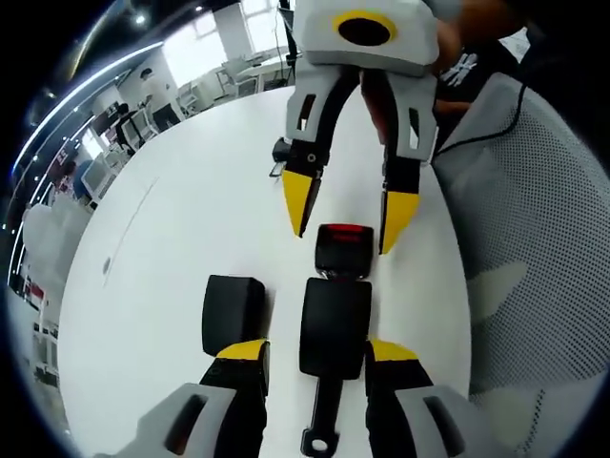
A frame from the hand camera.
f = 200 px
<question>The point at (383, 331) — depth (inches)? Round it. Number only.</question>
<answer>6</answer>
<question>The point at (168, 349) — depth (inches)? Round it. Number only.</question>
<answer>6</answer>
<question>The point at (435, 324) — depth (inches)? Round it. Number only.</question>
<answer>6</answer>
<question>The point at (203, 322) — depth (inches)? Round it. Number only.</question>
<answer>6</answer>
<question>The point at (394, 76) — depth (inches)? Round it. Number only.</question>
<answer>4</answer>
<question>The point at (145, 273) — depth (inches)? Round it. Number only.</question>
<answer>9</answer>
